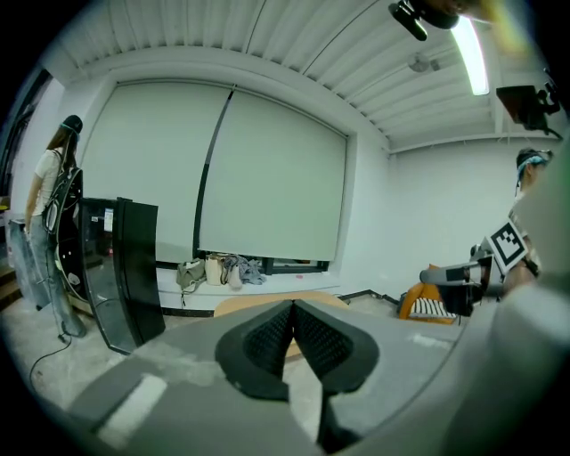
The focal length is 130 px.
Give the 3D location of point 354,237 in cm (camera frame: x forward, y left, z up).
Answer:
(164.0, -86.2, -8.8)

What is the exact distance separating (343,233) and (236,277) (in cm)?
133.8

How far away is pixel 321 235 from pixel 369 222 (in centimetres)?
75.1

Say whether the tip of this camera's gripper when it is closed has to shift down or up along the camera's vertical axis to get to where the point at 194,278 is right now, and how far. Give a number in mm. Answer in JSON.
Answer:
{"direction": "down", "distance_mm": 360}

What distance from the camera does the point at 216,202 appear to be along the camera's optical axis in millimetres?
1220

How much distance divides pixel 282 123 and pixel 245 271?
5.397 ft

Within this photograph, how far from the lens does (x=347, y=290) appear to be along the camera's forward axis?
67.86 inches

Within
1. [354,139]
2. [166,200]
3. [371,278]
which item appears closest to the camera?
[166,200]

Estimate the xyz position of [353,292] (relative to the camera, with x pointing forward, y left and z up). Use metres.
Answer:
(1.775, -0.971, -0.920)

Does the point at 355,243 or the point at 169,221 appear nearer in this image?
the point at 169,221

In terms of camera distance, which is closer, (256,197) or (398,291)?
(256,197)

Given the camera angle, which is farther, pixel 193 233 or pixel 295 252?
pixel 295 252

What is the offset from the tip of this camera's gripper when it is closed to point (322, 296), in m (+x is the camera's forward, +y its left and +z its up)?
(0.971, -0.298, -0.517)

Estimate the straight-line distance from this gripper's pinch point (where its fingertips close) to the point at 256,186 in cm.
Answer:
135.5

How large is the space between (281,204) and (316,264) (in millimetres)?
1106

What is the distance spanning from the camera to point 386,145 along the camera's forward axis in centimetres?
168.9

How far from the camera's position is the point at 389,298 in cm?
170.6

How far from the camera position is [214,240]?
1.269m

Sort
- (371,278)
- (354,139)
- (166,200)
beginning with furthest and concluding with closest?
1. (371,278)
2. (354,139)
3. (166,200)

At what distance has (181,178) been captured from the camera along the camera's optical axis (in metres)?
1.021

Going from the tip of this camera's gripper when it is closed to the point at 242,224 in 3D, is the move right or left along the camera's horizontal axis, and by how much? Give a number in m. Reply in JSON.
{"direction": "left", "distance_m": 0.467}

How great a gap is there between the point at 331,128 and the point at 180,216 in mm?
2095

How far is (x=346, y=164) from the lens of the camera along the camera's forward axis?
166.5 cm

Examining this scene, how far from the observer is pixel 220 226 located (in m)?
1.267

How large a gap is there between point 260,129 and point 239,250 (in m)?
1.333

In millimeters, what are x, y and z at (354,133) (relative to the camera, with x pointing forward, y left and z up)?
(1530, -947, 1375)

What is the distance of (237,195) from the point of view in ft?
4.183
